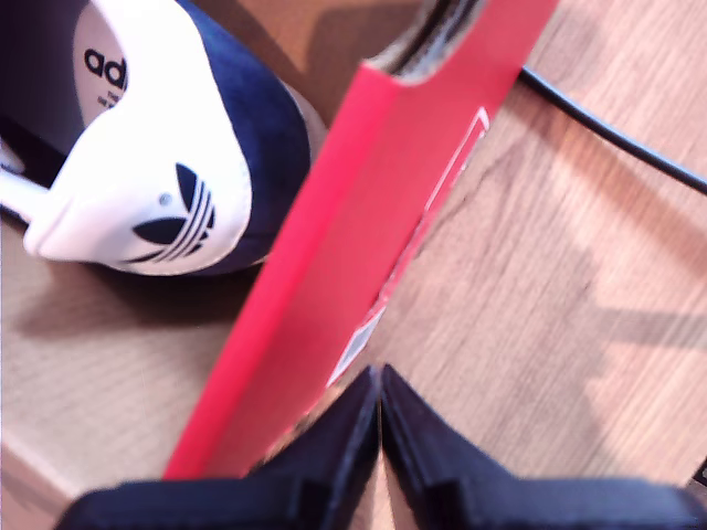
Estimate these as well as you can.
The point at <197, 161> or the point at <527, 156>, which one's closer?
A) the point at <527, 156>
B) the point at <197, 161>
B) the point at <197, 161>
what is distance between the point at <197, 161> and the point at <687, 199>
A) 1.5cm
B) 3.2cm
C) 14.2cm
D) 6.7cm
C) 14.2cm
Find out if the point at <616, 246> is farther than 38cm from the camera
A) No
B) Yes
A) No
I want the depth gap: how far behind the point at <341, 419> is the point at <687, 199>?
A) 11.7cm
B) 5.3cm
B) 5.3cm
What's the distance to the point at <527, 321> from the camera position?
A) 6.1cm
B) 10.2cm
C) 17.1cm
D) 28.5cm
C) 17.1cm
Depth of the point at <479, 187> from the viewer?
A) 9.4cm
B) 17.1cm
B) 17.1cm
